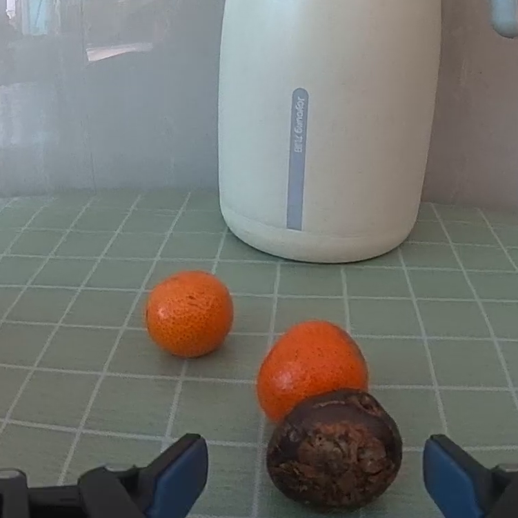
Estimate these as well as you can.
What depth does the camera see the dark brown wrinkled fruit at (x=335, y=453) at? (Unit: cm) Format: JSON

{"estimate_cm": 15.1}

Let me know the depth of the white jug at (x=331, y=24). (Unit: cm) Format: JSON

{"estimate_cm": 22.3}

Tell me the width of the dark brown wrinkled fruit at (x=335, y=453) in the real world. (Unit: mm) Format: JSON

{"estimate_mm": 42}

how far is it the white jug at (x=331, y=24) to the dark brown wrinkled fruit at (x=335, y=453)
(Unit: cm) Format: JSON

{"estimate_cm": 20.0}

